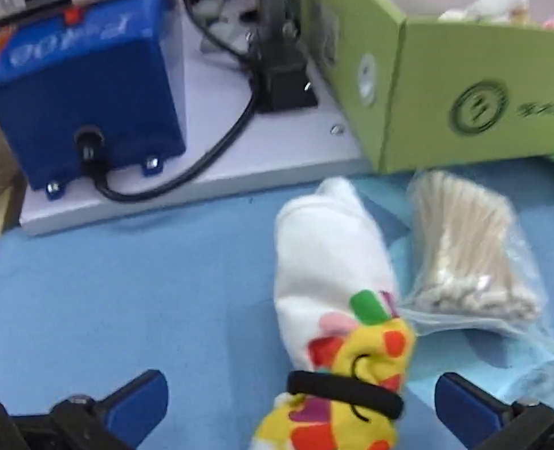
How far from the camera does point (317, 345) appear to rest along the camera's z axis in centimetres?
14.1

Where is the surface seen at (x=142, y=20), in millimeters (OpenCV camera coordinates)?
(-65, -99, 180)

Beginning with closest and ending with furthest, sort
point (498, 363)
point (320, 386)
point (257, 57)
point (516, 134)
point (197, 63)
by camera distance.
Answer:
point (320, 386) < point (498, 363) < point (516, 134) < point (257, 57) < point (197, 63)

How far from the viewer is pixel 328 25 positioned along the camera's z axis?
234 millimetres

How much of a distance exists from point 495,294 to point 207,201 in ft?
0.500

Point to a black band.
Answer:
(346, 392)

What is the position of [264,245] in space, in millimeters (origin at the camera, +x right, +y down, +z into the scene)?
(-6, 10, 212)

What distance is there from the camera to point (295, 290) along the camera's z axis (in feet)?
0.496

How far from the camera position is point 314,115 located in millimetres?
249

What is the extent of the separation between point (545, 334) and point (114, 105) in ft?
0.791

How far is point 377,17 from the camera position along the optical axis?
6.49 inches

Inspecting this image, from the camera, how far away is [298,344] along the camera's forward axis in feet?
0.475

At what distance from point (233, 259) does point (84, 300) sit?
79 mm

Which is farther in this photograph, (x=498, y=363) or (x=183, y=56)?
(x=183, y=56)

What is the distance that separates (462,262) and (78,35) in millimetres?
208

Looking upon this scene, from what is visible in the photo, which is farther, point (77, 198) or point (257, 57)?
point (257, 57)

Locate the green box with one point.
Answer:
(518,81)

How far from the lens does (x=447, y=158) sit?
0.210 meters

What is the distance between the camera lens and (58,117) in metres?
0.191
